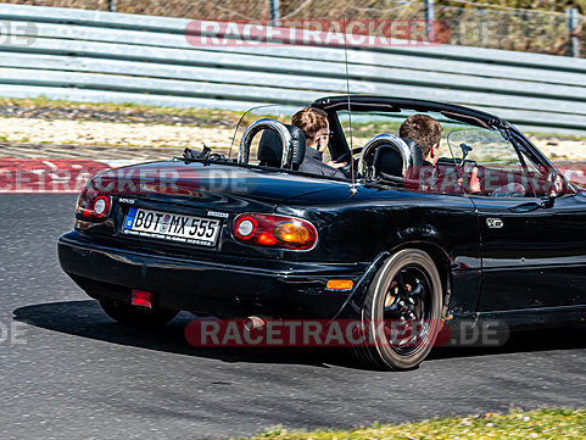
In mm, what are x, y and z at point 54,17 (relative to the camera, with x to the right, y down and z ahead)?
(-2942, -2492, 32080)

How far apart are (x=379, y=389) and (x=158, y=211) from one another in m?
1.48

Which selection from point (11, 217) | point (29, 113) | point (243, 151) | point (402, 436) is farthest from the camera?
point (29, 113)

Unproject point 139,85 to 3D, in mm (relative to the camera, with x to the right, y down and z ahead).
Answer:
(-1943, -1697, 32941)

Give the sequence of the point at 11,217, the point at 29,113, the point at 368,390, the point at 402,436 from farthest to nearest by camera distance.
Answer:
1. the point at 29,113
2. the point at 11,217
3. the point at 368,390
4. the point at 402,436

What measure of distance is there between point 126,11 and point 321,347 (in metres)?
23.1

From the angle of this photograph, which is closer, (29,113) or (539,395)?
(539,395)

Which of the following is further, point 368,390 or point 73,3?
point 73,3

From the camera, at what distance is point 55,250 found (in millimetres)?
18722

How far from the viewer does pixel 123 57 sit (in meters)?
32.6

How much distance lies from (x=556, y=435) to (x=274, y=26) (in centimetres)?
2602

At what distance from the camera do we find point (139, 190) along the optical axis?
1336 centimetres

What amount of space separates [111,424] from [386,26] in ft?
91.0

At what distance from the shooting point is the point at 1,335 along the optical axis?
45.5 ft

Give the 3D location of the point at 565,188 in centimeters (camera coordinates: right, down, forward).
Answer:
(158, -18, 1505)

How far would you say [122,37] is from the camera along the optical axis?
106 feet

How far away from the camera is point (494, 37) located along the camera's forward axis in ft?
126

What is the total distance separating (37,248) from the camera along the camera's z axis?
18.9 metres

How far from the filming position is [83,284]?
13.8m

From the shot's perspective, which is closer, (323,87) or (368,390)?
(368,390)

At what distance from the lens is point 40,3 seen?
116 ft

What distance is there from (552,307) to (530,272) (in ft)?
1.52

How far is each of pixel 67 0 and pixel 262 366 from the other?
22659 mm
